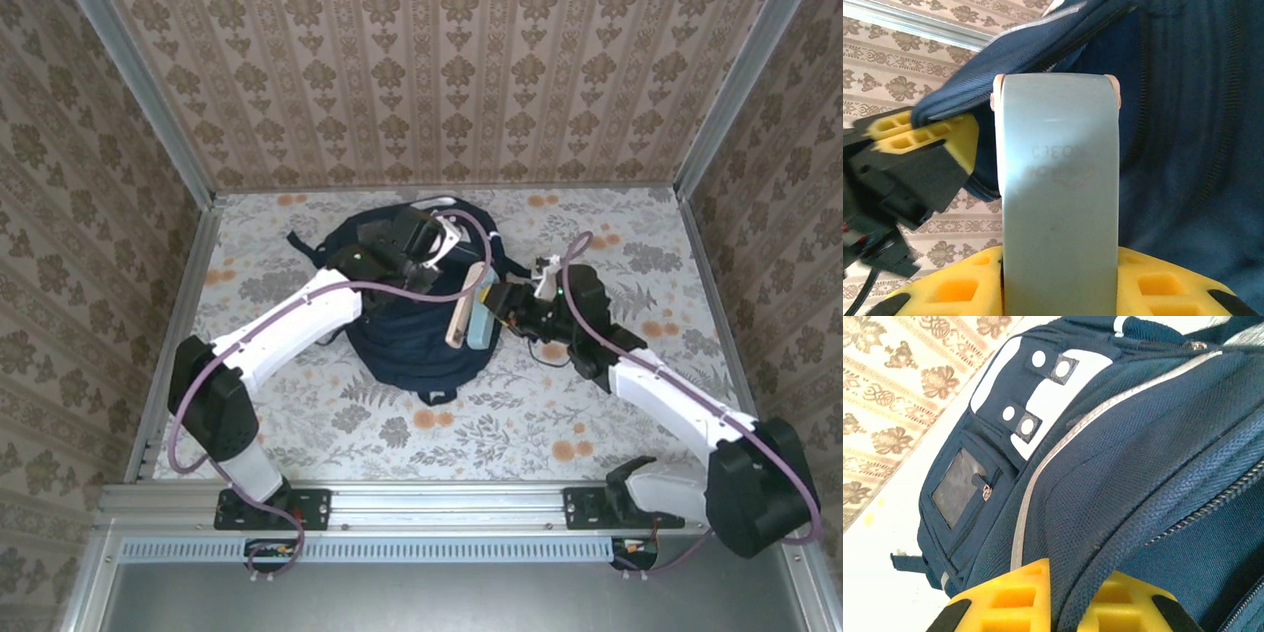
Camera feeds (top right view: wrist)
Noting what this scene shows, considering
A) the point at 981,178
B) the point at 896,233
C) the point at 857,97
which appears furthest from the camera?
the point at 857,97

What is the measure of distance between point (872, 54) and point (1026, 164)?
2.594ft

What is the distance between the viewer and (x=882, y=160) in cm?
14.7

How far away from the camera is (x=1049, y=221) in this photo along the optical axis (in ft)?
0.235

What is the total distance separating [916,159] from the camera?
0.498 feet

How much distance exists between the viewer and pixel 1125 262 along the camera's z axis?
0.077 metres

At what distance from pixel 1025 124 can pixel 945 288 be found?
0.150ft

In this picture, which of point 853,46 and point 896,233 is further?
point 853,46

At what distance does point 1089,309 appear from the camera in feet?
0.239

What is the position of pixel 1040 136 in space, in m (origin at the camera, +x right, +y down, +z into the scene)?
(-0.003, -0.006, 0.071)

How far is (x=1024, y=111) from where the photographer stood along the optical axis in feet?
0.236

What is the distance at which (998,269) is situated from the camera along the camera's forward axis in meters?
0.074

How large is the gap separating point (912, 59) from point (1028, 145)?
2.568 feet

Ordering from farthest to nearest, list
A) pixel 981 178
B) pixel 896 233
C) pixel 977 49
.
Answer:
pixel 977 49
pixel 981 178
pixel 896 233

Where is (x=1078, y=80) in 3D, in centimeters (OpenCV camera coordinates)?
(0.7, -2.2, 7.7)

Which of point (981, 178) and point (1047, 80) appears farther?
point (981, 178)

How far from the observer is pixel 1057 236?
0.072 meters

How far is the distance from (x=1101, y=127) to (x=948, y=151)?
12.1 centimetres

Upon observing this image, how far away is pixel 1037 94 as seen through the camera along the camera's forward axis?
7.3 cm

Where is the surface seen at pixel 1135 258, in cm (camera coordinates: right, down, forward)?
(2.4, 3.0, 7.9)

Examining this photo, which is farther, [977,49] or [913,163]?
[977,49]

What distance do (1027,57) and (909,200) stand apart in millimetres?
121
